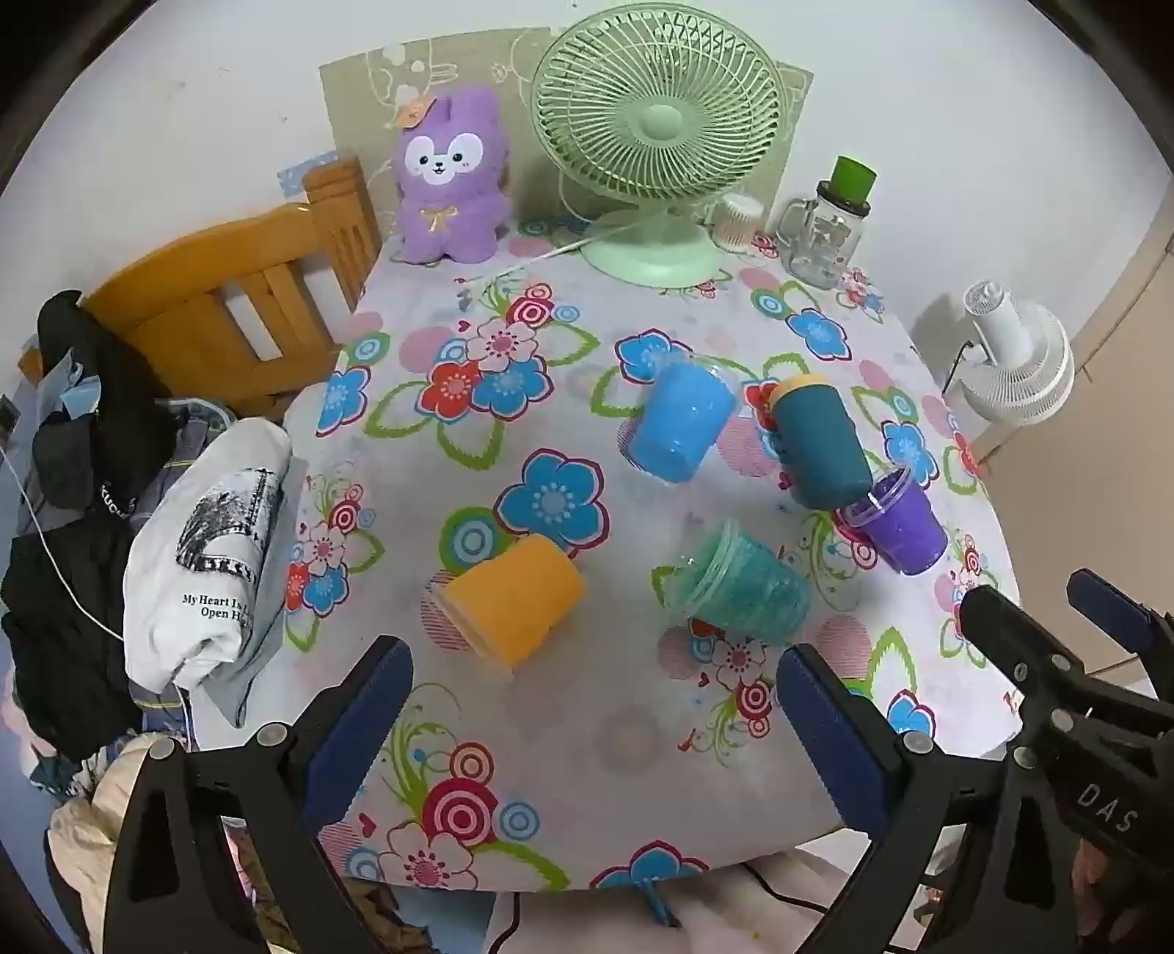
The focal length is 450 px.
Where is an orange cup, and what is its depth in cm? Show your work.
Position in the image: (507, 604)
Edges: (485, 561), (547, 635)
Size in the image = √((547 − 485)² + (635 − 561)²) = 97 px
True size ≈ 5.8 cm
Depth = focal length × true size ÷ size in the image = 450 × 5.8 ÷ 97 = 26.9 cm
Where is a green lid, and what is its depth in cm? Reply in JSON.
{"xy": [853, 180], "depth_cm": 35.1}
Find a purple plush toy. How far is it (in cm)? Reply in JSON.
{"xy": [454, 207], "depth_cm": 39.9}
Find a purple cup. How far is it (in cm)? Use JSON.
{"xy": [894, 514], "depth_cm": 28.7}
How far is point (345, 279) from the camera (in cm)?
49.8
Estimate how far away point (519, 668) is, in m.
0.286
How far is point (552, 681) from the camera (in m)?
0.284
